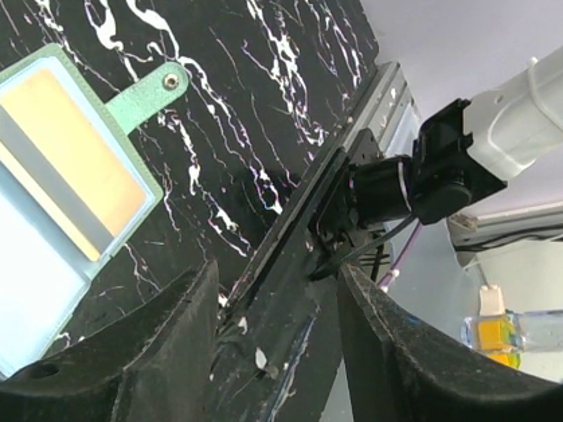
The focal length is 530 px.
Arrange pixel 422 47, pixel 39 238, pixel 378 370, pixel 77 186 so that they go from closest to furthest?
pixel 378 370, pixel 39 238, pixel 77 186, pixel 422 47

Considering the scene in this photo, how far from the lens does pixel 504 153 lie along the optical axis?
416 mm

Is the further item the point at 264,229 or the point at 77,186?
the point at 264,229

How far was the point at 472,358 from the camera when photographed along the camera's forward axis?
8.1cm

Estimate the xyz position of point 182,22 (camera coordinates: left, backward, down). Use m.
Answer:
(0.070, -0.373, -0.134)

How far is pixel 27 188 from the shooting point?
239 millimetres

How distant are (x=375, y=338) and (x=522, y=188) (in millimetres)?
774

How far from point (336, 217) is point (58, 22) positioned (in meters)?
0.29

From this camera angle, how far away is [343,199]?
50.9 cm

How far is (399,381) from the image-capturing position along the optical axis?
73mm

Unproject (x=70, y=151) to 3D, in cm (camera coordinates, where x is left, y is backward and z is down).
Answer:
(10.5, -26.2, -3.0)

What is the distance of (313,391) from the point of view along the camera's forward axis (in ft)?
1.37

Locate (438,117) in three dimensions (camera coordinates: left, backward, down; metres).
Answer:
(-0.142, -0.472, -0.084)

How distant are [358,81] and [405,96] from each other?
0.15 m

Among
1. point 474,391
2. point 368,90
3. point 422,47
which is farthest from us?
point 422,47

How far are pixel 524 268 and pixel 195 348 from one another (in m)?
3.43

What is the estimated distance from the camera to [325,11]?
1.916ft

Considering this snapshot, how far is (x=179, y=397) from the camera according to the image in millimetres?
96

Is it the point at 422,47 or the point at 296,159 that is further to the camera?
the point at 422,47

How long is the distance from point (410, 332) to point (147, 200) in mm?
231

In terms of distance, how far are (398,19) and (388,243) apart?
311mm

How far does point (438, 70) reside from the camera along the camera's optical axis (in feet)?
2.40

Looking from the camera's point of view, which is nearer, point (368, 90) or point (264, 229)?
point (264, 229)
